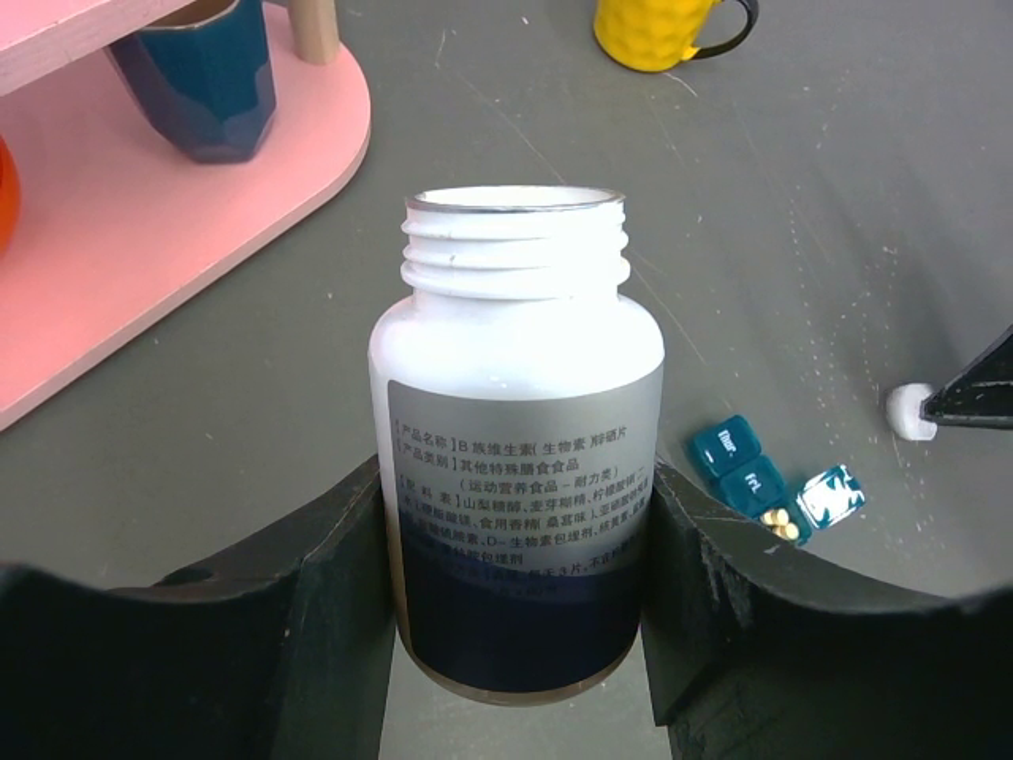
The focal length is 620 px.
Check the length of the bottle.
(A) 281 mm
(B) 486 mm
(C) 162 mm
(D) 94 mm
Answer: (D)
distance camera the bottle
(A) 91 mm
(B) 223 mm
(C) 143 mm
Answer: (A)
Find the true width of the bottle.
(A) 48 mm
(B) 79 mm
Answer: (A)
